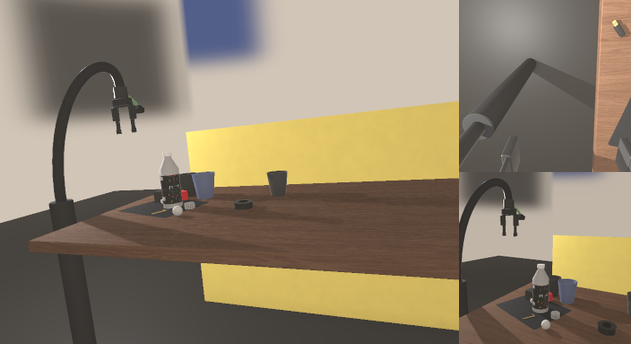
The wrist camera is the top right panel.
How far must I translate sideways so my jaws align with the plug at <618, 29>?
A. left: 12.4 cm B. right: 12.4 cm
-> B.
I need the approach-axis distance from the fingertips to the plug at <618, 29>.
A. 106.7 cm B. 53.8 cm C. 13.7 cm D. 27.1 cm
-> D.
